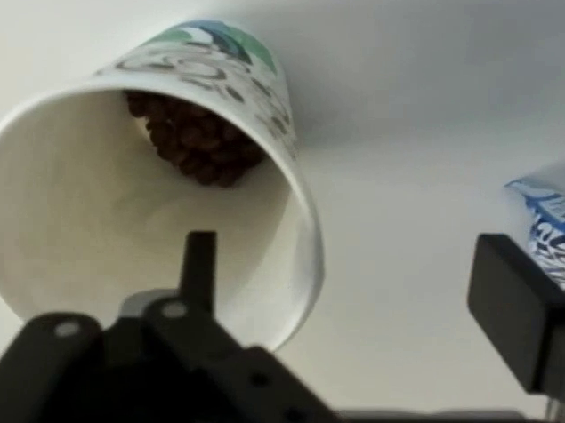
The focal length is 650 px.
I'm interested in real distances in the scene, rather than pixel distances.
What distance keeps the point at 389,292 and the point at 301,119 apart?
95 millimetres

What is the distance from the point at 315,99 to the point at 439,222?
0.254 feet

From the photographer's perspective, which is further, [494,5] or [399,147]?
[399,147]

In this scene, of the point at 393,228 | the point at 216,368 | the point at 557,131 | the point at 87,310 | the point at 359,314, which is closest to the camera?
the point at 216,368

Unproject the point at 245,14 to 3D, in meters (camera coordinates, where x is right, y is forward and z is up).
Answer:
(-0.014, 0.247, 0.075)

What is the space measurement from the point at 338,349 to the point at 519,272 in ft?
0.622

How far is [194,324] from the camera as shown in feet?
0.380

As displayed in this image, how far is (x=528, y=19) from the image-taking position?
24.3 cm

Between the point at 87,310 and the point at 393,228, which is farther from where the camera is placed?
the point at 393,228

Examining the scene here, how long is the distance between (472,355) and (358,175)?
111 mm

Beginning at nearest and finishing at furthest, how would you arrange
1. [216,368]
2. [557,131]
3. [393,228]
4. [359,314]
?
[216,368]
[557,131]
[393,228]
[359,314]

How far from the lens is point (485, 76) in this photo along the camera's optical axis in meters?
0.254

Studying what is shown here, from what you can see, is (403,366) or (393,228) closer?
(393,228)

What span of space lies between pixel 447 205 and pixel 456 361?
0.087 m

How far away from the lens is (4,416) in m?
0.089

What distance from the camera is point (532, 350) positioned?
0.462 feet

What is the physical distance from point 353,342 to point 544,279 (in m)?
0.189

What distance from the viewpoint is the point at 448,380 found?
33.1cm

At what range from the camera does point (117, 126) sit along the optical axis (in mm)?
239

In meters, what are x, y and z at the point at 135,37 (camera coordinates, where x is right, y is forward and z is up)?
(-0.058, 0.254, 0.069)

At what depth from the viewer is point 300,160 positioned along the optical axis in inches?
10.89

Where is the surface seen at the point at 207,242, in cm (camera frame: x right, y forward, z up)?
(-1.8, 15.3, -0.7)

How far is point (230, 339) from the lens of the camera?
110mm
